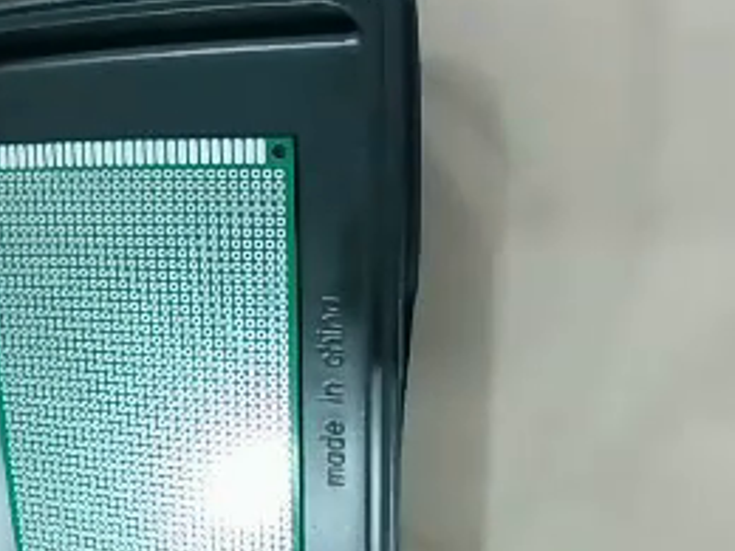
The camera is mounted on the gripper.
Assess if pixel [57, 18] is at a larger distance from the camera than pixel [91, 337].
nope
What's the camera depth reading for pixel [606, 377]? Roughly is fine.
Its depth is about 209 mm.
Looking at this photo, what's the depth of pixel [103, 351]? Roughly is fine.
It's roughly 232 mm from the lens.
